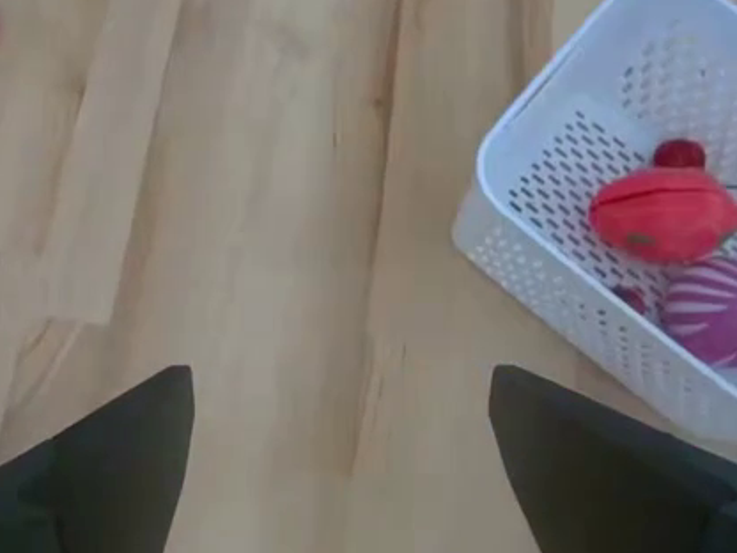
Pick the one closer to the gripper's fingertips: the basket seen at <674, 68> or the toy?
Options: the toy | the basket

the toy

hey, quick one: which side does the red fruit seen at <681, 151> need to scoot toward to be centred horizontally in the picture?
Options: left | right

left

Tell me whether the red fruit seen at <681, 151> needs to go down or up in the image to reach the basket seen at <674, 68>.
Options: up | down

up

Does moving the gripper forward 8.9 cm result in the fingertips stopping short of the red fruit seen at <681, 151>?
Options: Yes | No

Yes

